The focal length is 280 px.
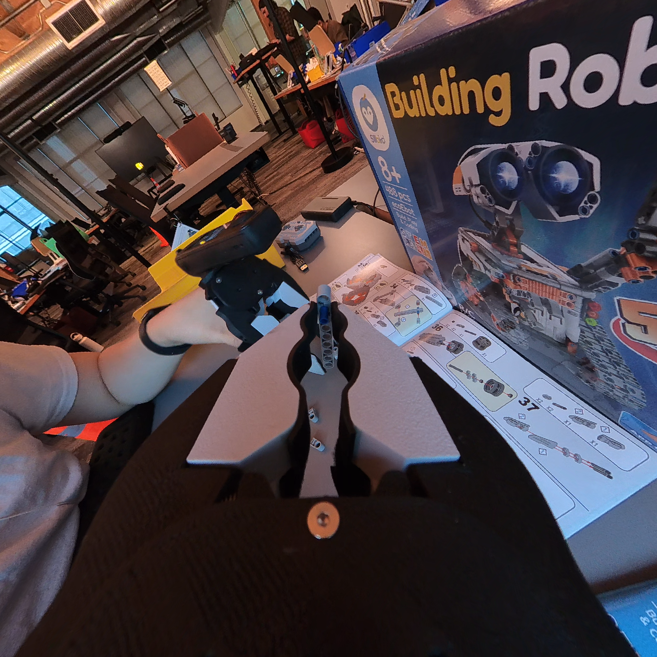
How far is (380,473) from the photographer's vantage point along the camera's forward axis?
0.227 feet

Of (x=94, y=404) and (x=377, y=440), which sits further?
(x=94, y=404)

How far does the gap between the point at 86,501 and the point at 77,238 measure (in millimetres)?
3911

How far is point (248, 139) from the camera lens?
162.5cm

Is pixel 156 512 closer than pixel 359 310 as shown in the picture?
Yes

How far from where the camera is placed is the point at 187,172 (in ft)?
6.888

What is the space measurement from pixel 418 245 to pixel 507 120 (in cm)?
16.1

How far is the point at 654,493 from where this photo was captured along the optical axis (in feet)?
0.516

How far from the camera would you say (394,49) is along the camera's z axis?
0.147 meters

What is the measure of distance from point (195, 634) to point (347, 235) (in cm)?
52.4

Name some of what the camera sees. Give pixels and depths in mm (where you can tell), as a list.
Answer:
- large toy robot kit box [533,199]: 124 mm
- long grey holed beam [326,334]
- black box [329,208]: 579 mm
- booklet [462,373]: 248 mm
- grey module [298,234]: 536 mm
- yellow bin [166,281]

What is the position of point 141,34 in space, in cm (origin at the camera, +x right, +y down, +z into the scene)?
(-318.2, -501.4, 469.9)

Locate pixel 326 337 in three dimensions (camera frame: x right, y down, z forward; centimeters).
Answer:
(-0.1, 0.5, 15.6)

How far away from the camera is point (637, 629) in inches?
5.15

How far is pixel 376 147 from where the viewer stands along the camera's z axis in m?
0.221

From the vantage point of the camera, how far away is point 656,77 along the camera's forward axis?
0.233 feet

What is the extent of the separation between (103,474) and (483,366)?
48.4 cm
